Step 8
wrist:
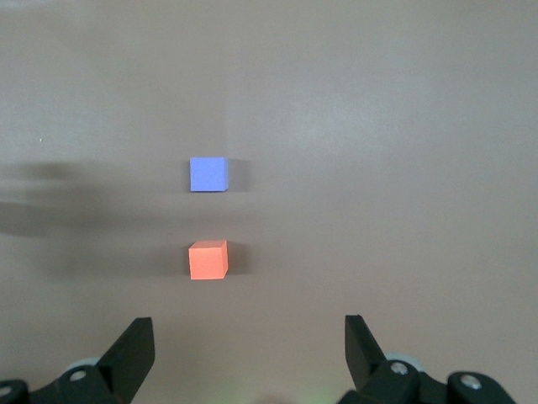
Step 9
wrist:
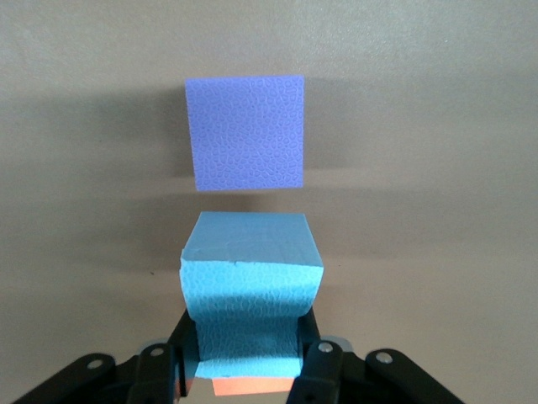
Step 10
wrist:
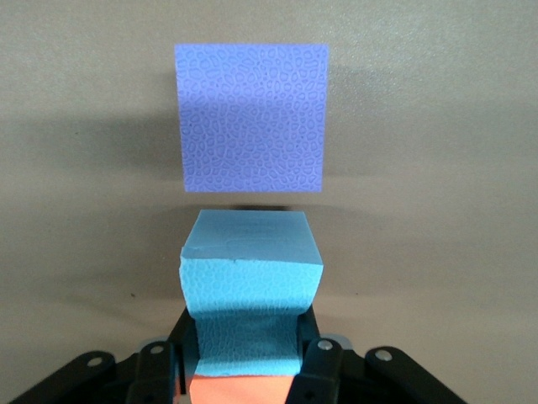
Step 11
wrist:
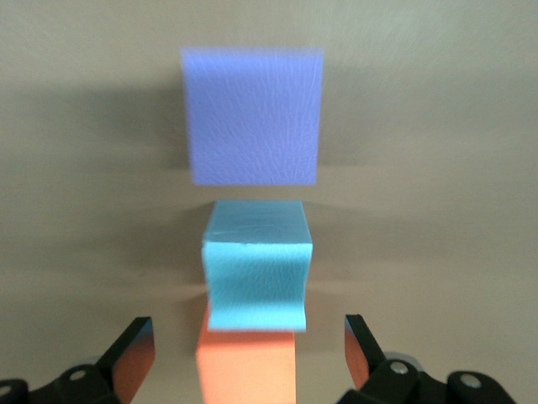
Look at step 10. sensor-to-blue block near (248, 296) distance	0.144 m
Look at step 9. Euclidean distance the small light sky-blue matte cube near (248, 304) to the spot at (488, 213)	0.224 m
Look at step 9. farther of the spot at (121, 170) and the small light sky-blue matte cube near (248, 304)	the spot at (121, 170)
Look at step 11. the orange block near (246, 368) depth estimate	0.207 m
